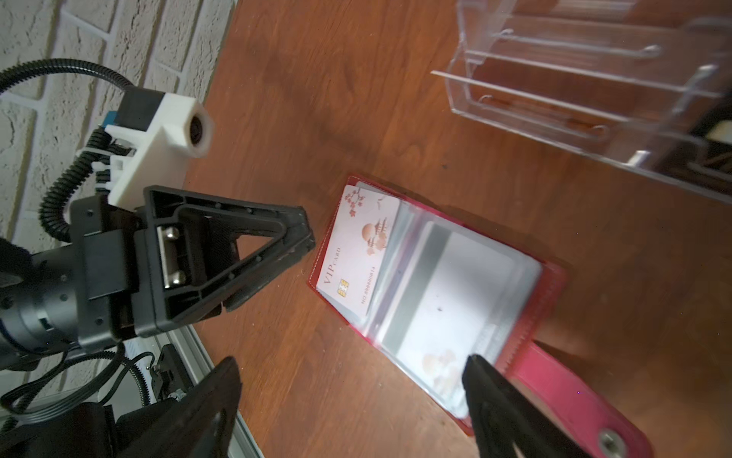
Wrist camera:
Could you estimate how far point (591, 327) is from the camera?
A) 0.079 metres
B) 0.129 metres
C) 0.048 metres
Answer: B
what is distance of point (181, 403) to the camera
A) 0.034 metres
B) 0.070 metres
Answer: B
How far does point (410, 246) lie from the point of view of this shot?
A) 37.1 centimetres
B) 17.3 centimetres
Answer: B
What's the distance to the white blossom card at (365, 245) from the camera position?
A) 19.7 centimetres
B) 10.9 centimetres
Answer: A
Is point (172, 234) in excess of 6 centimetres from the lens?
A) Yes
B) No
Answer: A
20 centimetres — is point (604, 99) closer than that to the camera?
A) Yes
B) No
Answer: A
